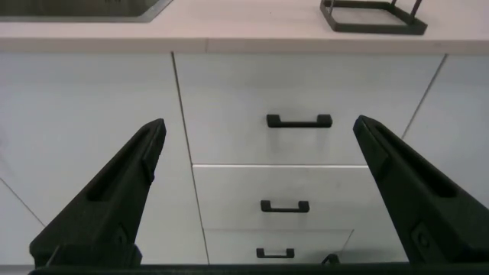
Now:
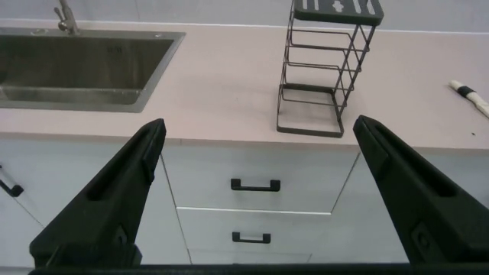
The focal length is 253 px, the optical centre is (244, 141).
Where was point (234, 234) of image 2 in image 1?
[263, 202]
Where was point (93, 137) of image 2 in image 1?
[84, 43]
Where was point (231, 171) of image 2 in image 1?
[267, 100]
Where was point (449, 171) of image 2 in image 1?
out of view
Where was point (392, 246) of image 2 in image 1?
hidden
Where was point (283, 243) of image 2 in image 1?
[322, 214]
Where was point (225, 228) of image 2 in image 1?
[253, 194]
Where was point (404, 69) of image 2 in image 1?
out of view
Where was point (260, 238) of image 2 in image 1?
[296, 207]
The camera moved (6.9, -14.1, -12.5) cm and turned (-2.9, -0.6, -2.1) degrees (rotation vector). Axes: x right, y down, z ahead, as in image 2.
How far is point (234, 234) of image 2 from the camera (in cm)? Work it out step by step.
In image 1: (263, 202)
Lens distortion: small
Without the rotation = (263, 202) rotated by (2.9, 0.6, 2.1) degrees = (263, 189)
Shift in y = 189 - 234 = -45 px
Pixels from centre = 189 - 141 = 48 px
Depth = (focal length * move down - pixels from centre * move ahead) / shift = (253 * (-14.1) - 48 * (-12.5)) / (-45) = (-3567.3 - (-600)) / (-45) = -2967.3 / (-45) = 65.9 cm
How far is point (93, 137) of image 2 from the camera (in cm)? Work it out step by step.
In image 1: (84, 43)
Lens distortion: small
Without the rotation = (84, 43) rotated by (2.9, 0.6, 2.1) degrees = (88, 23)
Shift in y = 23 - 137 = -114 px
Pixels from centre = 23 - 141 = -118 px
Depth = (focal length * move down - pixels from centre * move ahead) / shift = (253 * (-14.1) - (-118) * (-12.5)) / (-114) = (-3567.3 - 1475) / (-114) = -5042.3 / (-114) = 44.2 cm
